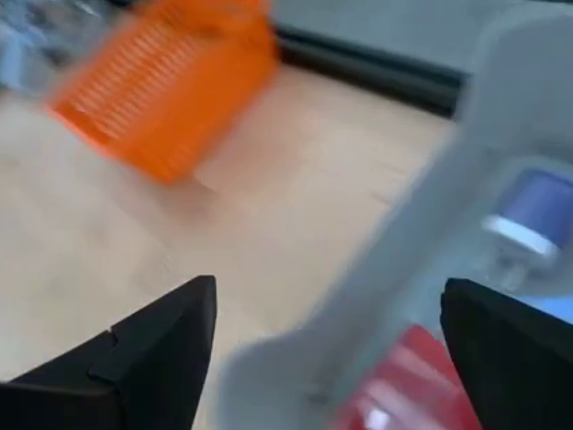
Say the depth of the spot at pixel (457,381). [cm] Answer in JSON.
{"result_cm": 14}

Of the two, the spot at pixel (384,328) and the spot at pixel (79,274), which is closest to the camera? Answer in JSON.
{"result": "spot at pixel (384,328)"}

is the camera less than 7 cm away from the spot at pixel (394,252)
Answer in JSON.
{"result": false}

